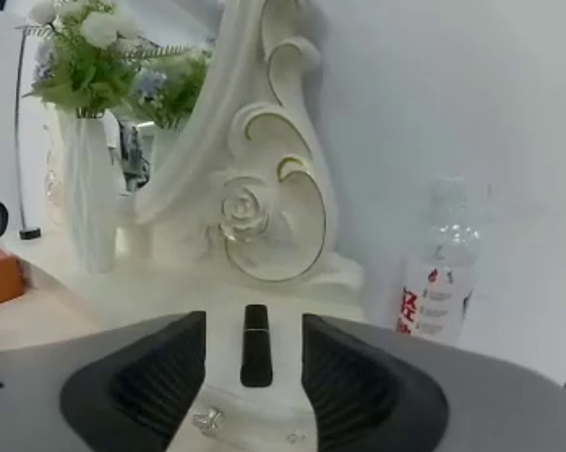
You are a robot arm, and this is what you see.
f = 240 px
**Quick one: the spot at pixel (86,242) or the spot at pixel (414,167), which is farther out from the camera?**
Between the spot at pixel (86,242) and the spot at pixel (414,167), the one that lies farther from the camera is the spot at pixel (86,242).

**how far away is the spot at pixel (440,81) from the camera in this shot**
The camera is separated from the spot at pixel (440,81) by 192 mm.

**What's the range from the camera to the spot at pixel (200,123)?**
The distance between the lens and the spot at pixel (200,123) is 241 mm.

**Of the spot at pixel (59,0) and the spot at pixel (49,39), which one is farther from the camera?**
From the camera's viewpoint, the farther of the spot at pixel (49,39) and the spot at pixel (59,0) is the spot at pixel (49,39).

**Quick check: how far is the spot at pixel (59,0) from the spot at pixel (86,242)?**
The 3D distance between the spot at pixel (59,0) and the spot at pixel (86,242) comes to 302 mm.

**Range to the spot at pixel (364,86)?**
Measured from the camera, the spot at pixel (364,86) is 216 mm away.

**Roughly how far is the spot at pixel (364,86) from the spot at pixel (200,123) in the actual scene?**
The direct distance between the spot at pixel (364,86) and the spot at pixel (200,123) works out to 176 mm.

